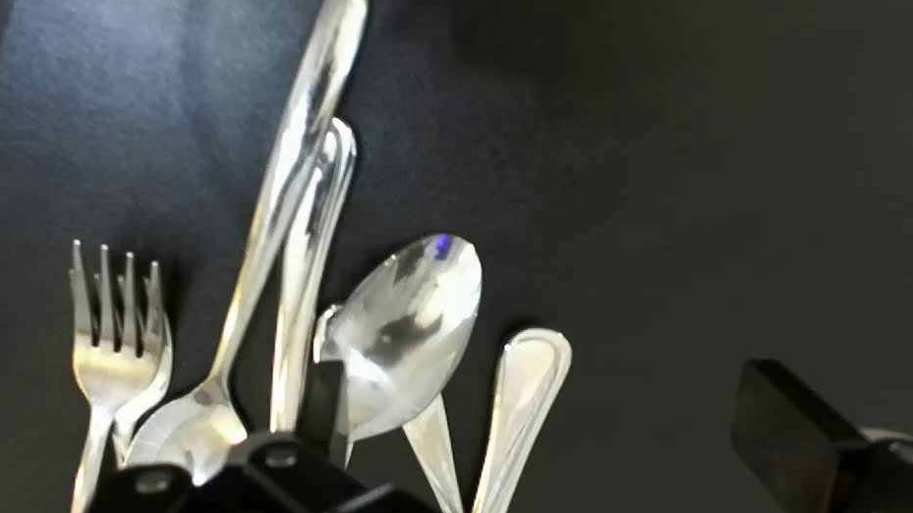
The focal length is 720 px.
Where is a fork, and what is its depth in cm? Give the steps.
Position in the image: (117, 363)
Edges: (82, 392), (162, 392)
Size in the image = 162 − 82 = 80 px
Real size ≈ 2.4 cm
Depth = focal length × real size / size in the image = 720 × 2.4 / 80 = 21.6 cm
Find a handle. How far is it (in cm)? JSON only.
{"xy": [537, 356], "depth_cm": 23.4}
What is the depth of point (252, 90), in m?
0.200
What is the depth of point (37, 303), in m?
0.218
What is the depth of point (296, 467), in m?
0.114
